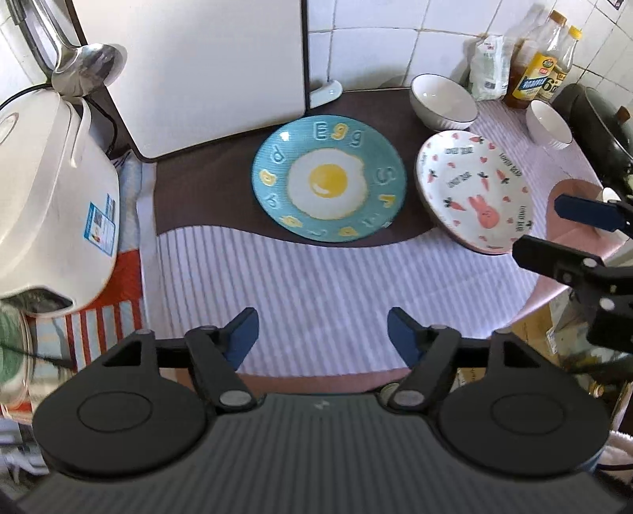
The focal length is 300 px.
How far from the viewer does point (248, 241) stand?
344mm

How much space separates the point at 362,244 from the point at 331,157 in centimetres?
12.9

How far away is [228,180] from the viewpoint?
37.1 cm

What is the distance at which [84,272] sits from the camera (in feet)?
0.788

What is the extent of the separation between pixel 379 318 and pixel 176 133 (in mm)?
359

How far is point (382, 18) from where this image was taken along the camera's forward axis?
329mm

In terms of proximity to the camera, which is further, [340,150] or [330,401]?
[340,150]

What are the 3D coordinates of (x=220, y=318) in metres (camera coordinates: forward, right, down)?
(0.311, -0.108, 0.075)

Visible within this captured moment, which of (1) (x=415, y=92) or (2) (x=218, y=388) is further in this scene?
(1) (x=415, y=92)

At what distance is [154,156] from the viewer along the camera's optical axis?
0.371m

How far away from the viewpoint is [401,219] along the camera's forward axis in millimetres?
367

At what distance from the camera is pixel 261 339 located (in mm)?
308

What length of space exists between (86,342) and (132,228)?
0.166 metres

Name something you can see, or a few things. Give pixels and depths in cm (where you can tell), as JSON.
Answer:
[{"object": "ladle", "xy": [87, 63]}, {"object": "white bag", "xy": [489, 67], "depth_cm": 40.5}, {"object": "oil bottles", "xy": [542, 67]}, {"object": "white cutting board", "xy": [198, 71], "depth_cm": 29.0}]

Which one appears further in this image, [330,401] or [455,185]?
[455,185]

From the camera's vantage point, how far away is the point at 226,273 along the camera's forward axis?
32.9 cm

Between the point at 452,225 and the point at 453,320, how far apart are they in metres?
0.120

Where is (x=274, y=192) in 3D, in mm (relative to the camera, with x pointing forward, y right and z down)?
(351, -52, -71)
